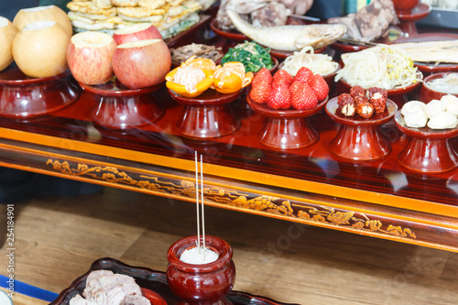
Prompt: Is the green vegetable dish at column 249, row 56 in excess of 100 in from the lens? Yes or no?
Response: no

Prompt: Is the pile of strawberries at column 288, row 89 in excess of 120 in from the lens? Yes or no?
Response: no

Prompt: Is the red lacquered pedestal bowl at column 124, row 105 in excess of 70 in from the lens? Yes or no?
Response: no

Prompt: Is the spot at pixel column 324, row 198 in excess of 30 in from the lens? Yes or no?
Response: yes

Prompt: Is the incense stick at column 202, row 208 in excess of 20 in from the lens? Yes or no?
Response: yes

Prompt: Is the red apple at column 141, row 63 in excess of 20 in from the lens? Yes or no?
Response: yes

